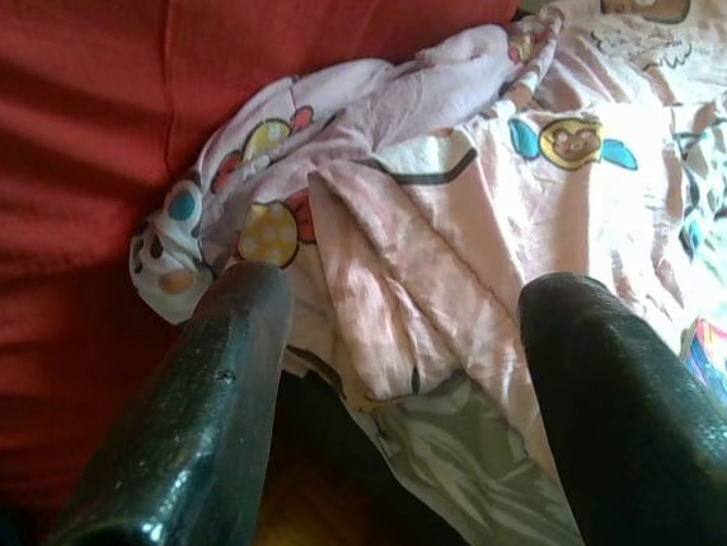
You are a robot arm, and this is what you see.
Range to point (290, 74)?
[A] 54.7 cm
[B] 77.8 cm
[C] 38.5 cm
A
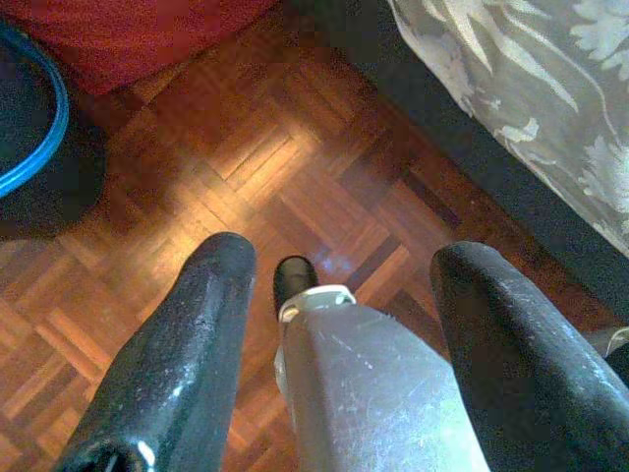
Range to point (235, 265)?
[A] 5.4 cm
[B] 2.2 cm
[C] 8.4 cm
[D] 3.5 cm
C
